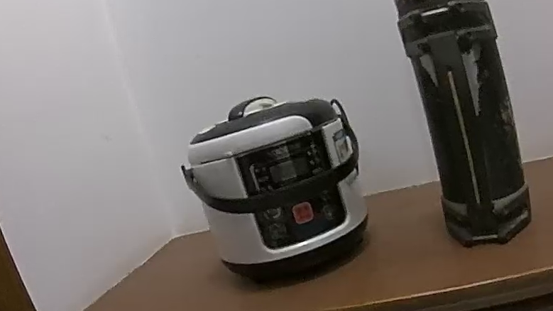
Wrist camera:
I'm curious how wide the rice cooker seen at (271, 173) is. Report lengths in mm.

201

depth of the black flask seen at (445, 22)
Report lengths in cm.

39.4

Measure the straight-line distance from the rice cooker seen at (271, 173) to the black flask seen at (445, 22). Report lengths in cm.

25.4

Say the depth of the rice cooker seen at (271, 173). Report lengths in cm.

48.6

